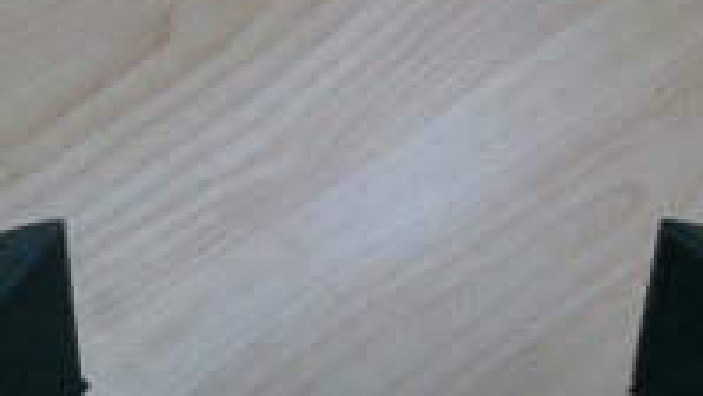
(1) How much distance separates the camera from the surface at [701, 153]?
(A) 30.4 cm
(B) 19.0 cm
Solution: (B)
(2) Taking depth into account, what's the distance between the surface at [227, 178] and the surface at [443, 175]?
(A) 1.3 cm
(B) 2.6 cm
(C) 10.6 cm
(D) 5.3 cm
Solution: (D)
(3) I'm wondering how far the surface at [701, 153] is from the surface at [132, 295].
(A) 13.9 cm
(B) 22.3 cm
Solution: (A)
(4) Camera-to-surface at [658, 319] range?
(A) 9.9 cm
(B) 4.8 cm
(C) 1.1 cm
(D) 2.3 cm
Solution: (A)
